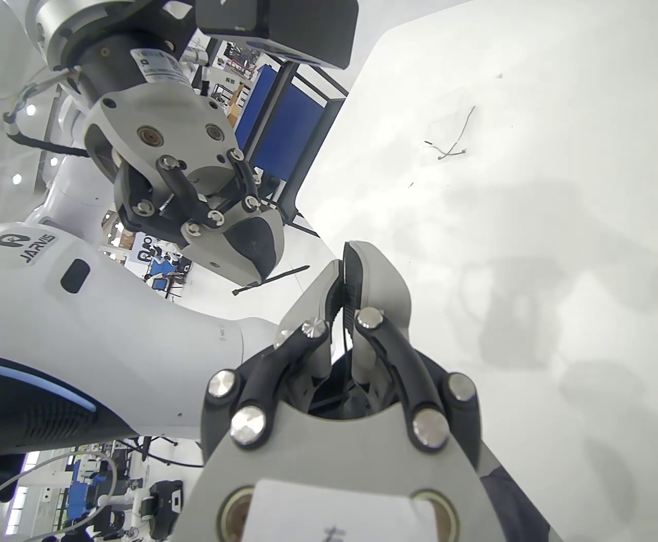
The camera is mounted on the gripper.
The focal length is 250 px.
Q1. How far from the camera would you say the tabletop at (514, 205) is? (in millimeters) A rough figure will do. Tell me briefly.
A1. Roughly 300 mm from the viewpoint.

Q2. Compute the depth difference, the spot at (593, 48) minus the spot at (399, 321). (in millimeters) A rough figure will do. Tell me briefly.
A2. by 172 mm

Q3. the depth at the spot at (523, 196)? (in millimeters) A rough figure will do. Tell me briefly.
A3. Maybe 295 mm.

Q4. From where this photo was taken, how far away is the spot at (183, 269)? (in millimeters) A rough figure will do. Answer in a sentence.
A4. I'd estimate 4374 mm.

